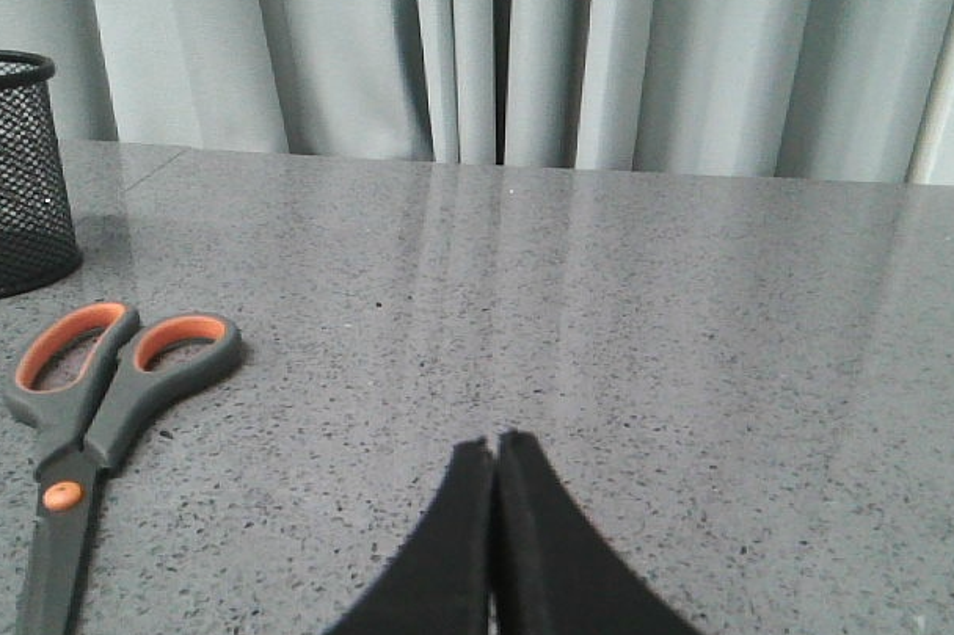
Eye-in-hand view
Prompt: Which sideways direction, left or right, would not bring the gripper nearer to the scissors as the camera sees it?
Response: right

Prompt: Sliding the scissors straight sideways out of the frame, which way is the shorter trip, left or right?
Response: left

